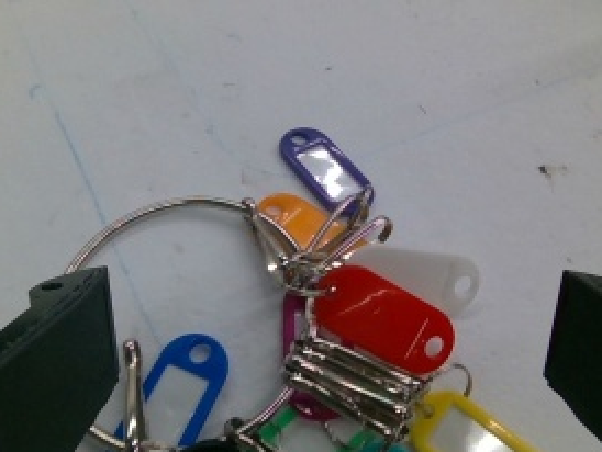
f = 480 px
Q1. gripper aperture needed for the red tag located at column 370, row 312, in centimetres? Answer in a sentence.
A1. The real-world width of the red tag located at column 370, row 312 is close to 2.1 centimetres.

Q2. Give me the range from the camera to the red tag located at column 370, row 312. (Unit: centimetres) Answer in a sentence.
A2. The estimated depth of the red tag located at column 370, row 312 from the camera is 14.3 centimetres.

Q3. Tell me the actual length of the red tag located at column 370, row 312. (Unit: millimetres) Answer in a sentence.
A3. Taking its longest dimension, the red tag located at column 370, row 312 measures about 45 millimetres.

